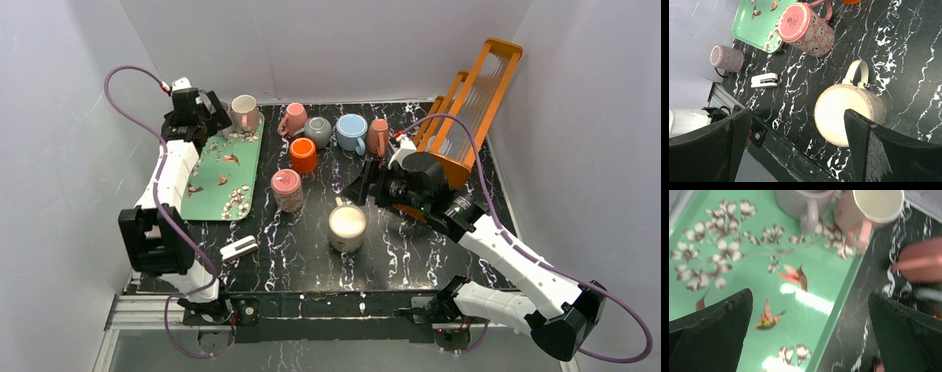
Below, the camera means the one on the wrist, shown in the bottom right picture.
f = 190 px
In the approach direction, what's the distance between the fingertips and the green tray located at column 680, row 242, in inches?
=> 6.1 inches
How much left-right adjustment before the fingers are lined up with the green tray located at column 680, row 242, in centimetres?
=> left: 21.4 centimetres
